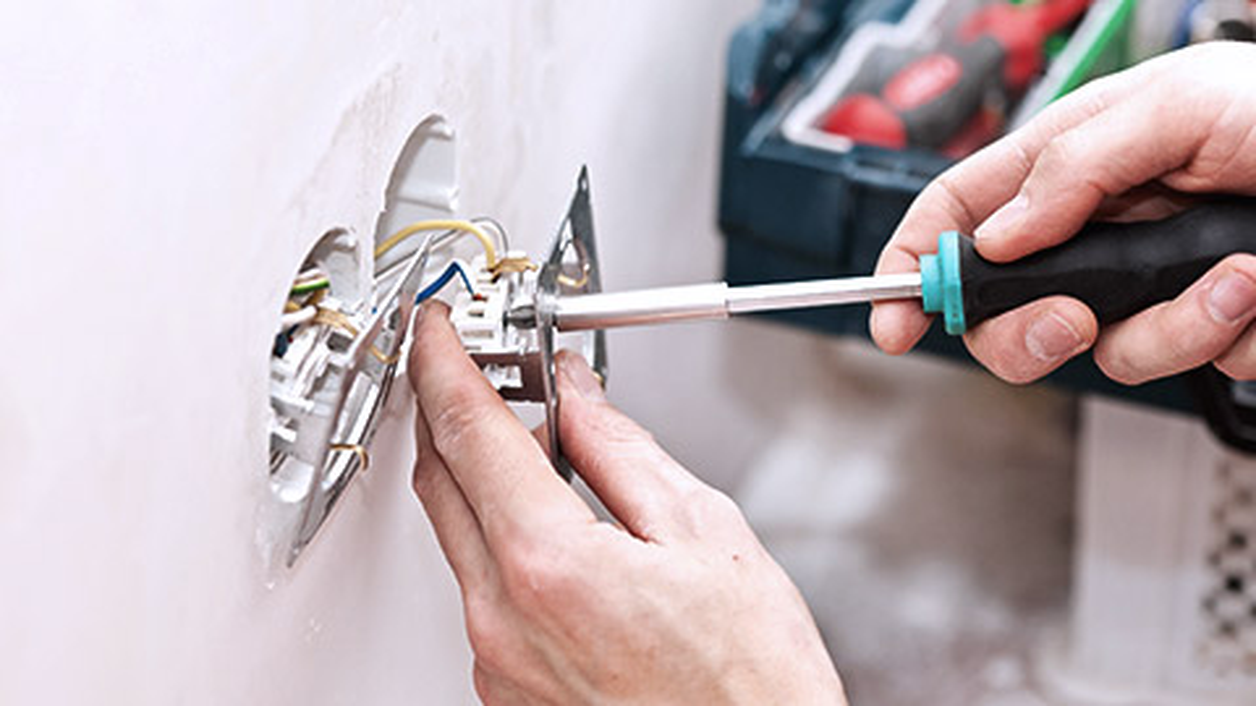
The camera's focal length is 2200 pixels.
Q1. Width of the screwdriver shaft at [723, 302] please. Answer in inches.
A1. Something like 0.3 inches.

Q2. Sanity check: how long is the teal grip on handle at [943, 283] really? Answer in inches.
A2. Estimated 1.0 inches.

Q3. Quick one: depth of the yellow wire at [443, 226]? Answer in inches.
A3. 23.8 inches or so.

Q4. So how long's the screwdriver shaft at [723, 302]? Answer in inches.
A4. Somewhere around 3.7 inches.

